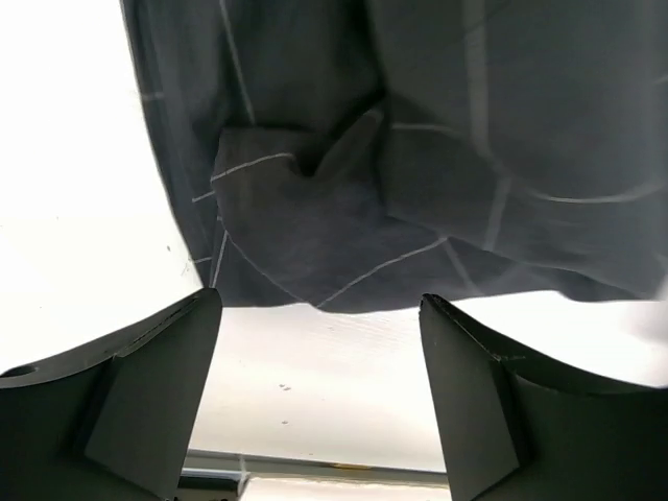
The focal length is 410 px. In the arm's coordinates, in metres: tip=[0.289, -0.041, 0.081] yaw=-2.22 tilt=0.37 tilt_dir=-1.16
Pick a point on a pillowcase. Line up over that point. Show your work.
Pillowcase: at (418, 157)
Going straight down, the gripper lands at: (306, 255)
Error right in the picture ~ 0.045 m
Error up in the picture ~ 0.040 m
Picture right, in the arm's axes = (cos(yaw), sin(yaw)) = (cos(-2.22), sin(-2.22)) = (-0.605, -0.797)
Picture up, in the arm's axes = (-sin(yaw), cos(yaw)) = (0.797, -0.605)
Move = error right * picture right + error up * picture up = 0.045 * (-0.605, -0.797) + 0.040 * (0.797, -0.605) = (0.005, -0.060) m
Goal = tip + move = (0.289, -0.041) + (0.005, -0.060) = (0.294, -0.101) m
Length of the move = sqrt(0.005**2 + (-0.060)**2) = 0.060 m
Lined up before the move (within 0.02 m)? 0.060 >= 0.02, so no
